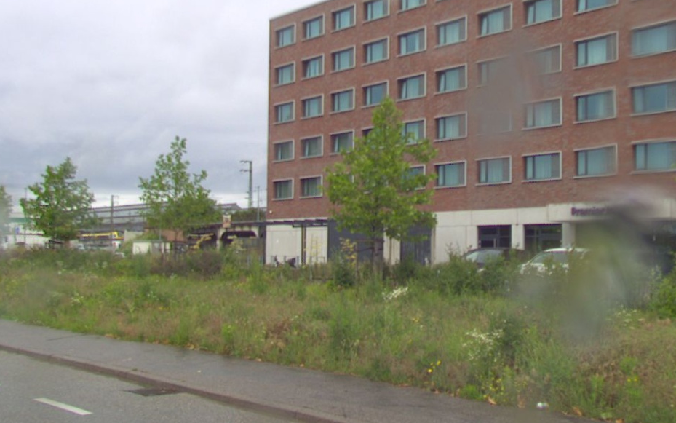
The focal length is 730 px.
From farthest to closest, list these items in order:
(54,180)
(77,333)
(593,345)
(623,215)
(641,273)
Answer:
(623,215) > (54,180) > (641,273) > (77,333) > (593,345)

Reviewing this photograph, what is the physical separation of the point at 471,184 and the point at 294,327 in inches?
1395

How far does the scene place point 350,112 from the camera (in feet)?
173

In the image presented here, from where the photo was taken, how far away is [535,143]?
42.1 meters

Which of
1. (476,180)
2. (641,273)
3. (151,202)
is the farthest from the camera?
(476,180)

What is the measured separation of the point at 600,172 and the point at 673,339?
1288 inches

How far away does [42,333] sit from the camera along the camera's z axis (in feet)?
41.4

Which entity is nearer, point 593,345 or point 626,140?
point 593,345

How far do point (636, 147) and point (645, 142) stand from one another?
595mm

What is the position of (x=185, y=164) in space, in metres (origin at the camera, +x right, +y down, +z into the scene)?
(-5.52, -1.64, 26.55)

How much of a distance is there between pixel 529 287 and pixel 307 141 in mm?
41245

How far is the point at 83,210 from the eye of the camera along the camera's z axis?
110 ft

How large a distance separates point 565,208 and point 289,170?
82.0ft

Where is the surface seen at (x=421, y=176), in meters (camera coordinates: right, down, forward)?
(2.36, -0.95, 20.30)

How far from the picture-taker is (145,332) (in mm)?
12054

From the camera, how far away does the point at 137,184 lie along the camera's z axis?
88.8 feet

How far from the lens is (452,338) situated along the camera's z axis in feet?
30.8

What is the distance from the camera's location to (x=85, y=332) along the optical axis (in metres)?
13.0

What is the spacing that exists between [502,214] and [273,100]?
77.1 ft

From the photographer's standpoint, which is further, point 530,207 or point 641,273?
point 530,207

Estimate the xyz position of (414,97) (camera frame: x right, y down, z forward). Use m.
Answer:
(5.11, -7.38, 48.58)

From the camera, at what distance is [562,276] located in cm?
1665

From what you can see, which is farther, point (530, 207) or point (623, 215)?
point (530, 207)
